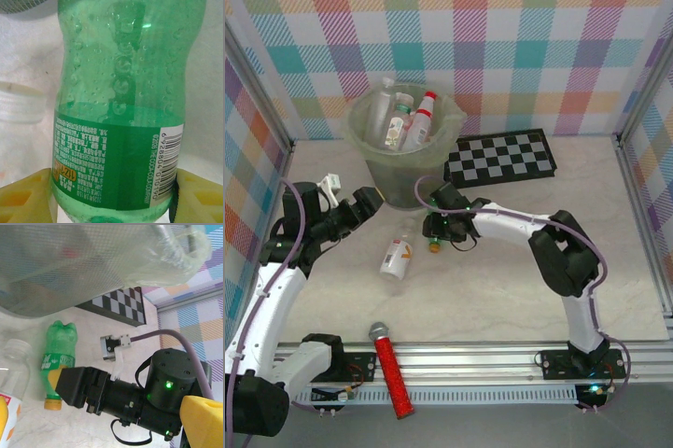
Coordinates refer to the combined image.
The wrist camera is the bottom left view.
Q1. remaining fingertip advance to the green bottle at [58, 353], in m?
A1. 0.205 metres.

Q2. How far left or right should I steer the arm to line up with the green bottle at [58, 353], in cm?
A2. I'd say 5.9 centimetres left.

